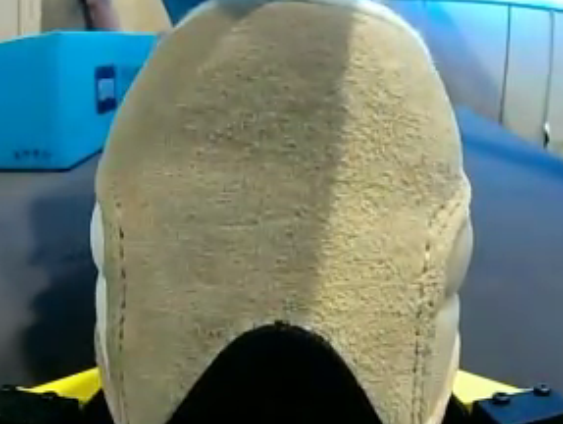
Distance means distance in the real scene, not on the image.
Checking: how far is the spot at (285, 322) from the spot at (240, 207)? 0.019 metres
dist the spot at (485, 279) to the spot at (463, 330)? 0.055 metres
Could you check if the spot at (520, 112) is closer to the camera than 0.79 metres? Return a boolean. False
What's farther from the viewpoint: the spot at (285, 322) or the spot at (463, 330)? The spot at (463, 330)
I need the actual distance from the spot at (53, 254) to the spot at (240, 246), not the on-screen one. 0.210 metres
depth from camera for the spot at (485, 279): 0.215 metres
